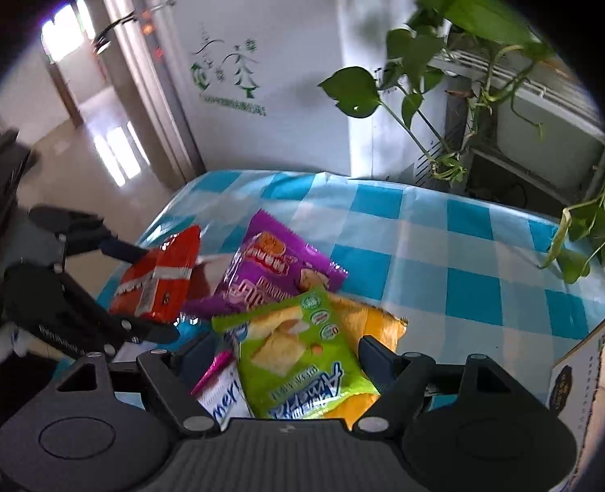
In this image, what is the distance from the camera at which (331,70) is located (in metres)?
0.275

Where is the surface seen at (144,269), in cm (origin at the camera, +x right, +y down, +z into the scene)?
(-13.0, 1.9, 22.5)

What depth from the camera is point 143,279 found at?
0.215 metres

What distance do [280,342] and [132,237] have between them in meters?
0.827

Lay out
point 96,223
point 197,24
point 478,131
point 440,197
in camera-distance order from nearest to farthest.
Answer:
1. point 96,223
2. point 440,197
3. point 197,24
4. point 478,131

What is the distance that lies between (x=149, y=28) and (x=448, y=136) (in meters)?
0.691

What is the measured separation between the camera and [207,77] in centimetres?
45.7

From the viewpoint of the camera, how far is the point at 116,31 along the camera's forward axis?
45.4 centimetres

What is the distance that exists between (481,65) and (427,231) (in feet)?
0.585

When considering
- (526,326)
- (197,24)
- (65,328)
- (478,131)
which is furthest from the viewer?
(478,131)

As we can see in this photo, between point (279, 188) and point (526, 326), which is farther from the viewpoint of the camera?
point (279, 188)

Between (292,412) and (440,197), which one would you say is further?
(440,197)

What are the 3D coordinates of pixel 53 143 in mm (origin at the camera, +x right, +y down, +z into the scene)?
(-2164, -939, 1874)

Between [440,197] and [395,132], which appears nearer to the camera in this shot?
[440,197]

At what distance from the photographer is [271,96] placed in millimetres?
371

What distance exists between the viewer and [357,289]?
254 mm

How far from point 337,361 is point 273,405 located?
3.7cm

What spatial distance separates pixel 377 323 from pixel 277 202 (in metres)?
0.212

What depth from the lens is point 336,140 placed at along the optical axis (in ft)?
1.122

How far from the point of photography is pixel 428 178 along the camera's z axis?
53.6 cm

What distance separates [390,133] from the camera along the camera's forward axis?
37.0 cm

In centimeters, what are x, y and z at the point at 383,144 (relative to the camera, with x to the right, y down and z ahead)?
(10.7, -13.3, 37.2)

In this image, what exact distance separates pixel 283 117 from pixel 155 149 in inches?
22.97
